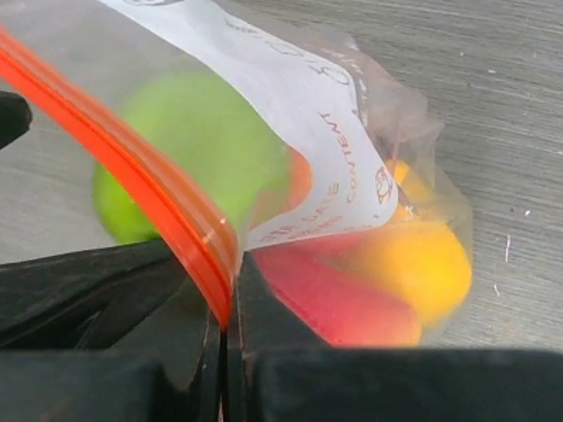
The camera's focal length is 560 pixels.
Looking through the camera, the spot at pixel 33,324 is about 96 millimeters away.
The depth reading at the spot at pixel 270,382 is 34 millimeters.
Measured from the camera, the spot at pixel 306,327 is 92 millimeters away.
